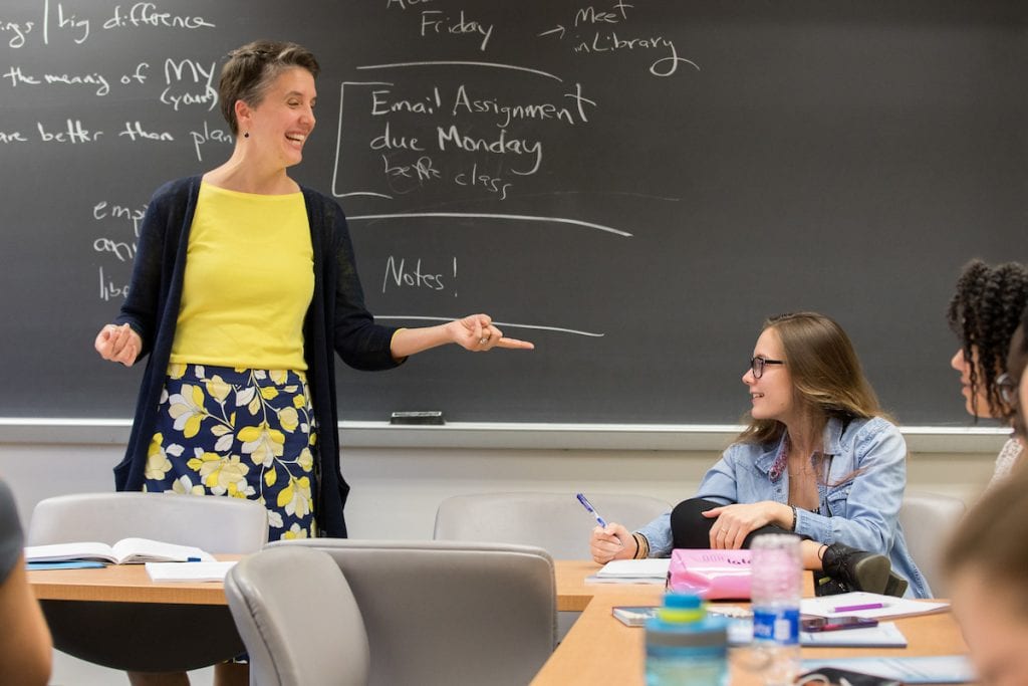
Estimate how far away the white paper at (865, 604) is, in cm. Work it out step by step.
Edges: (800, 603), (948, 608)
Actual size ≈ 25.3 cm
Size in the image = √((948 - 800)² + (608 - 603)²) = 148 px
Focal length ≈ 2490 px
Depth = focal length × actual size / size in the image = 2490 × 25.3 / 148 = 425.7 cm
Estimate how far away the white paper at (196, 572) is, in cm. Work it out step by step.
Edges: (145, 571), (231, 568)
Actual size ≈ 18.2 cm
Size in the image = √((231 - 145)² + (571 - 568)²) = 86 px
Depth = focal length × actual size / size in the image = 2490 × 18.2 / 86 = 527.0 cm
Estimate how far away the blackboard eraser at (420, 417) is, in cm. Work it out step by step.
Edges: (389, 418), (444, 418)
Actual size ≈ 17.6 cm
Size in the image = 444 - 389 = 55 px
Depth = focal length × actual size / size in the image = 2490 × 17.6 / 55 = 796.8 cm
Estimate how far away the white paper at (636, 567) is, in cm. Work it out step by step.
Edges: (594, 575), (668, 570)
Actual size ≈ 15.6 cm
Size in the image = √((668 - 594)² + (575 - 570)²) = 74 px
Depth = focal length × actual size / size in the image = 2490 × 15.6 / 74 = 524.9 cm
